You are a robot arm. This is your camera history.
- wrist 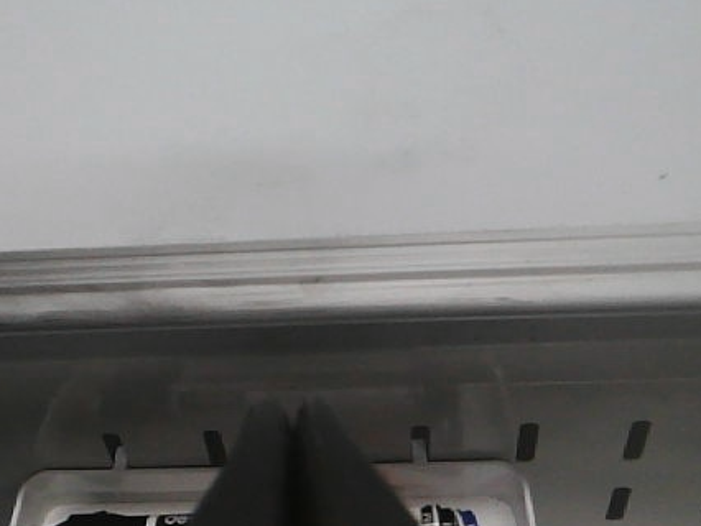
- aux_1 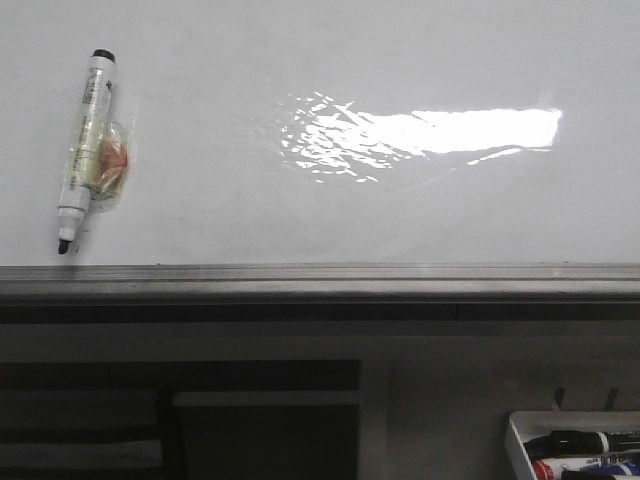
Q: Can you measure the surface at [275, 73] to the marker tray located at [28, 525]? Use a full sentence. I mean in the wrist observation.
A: The segment joining the surface at [275, 73] and the marker tray located at [28, 525] has a length of 0.22 m.
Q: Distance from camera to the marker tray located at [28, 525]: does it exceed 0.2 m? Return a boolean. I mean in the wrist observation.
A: true
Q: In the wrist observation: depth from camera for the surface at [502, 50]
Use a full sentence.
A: The surface at [502, 50] appears at a camera distance of 0.20 m.
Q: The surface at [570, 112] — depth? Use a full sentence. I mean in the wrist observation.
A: Relative to the camera, the surface at [570, 112] sits at a depth of 0.20 m.
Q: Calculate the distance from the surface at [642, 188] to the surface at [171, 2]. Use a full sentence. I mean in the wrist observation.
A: Between the surface at [642, 188] and the surface at [171, 2], the distance is 0.12 m.
